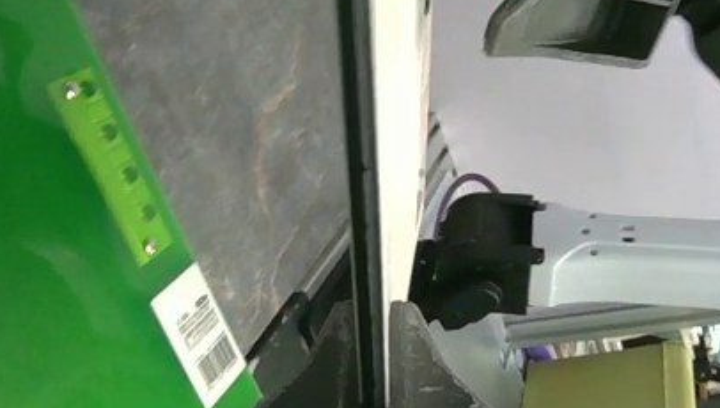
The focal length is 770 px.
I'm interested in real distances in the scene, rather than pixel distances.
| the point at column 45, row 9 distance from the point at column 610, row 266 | 381 mm |
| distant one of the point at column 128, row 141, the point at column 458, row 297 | the point at column 458, row 297 |
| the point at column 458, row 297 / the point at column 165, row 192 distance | 215 mm |
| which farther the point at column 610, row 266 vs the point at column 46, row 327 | the point at column 610, row 266 |
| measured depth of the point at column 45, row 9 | 381 mm |
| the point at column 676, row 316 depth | 885 mm |
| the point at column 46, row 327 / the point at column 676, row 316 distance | 748 mm |
